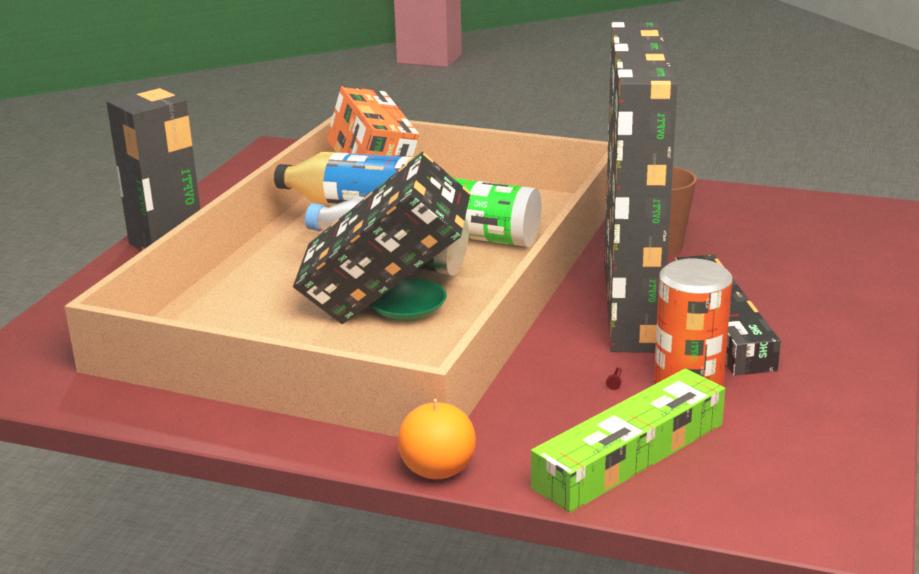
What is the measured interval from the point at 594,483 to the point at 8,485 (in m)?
1.557

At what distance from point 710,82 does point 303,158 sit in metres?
2.890

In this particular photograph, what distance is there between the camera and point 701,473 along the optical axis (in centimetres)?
107.9

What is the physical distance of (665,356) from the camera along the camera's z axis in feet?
3.836

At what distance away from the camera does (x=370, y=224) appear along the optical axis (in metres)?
1.232

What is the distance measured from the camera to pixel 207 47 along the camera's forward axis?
449.8 centimetres

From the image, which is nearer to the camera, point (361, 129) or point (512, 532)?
point (512, 532)

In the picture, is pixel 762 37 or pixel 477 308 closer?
pixel 477 308

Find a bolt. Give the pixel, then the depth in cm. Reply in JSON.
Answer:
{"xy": [614, 379], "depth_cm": 119.7}

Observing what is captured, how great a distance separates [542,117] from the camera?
398.5 cm

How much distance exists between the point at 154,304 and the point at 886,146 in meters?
2.850

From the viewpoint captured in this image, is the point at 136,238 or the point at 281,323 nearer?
the point at 281,323

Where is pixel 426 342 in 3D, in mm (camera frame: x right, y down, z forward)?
(-34, 57, 1288)

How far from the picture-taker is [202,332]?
1172mm

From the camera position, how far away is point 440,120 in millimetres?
3978

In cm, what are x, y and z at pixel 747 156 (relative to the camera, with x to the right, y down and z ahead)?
(83.4, -37.8, 363.7)

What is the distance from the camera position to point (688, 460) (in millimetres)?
1096

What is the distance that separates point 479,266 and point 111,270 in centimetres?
42.9
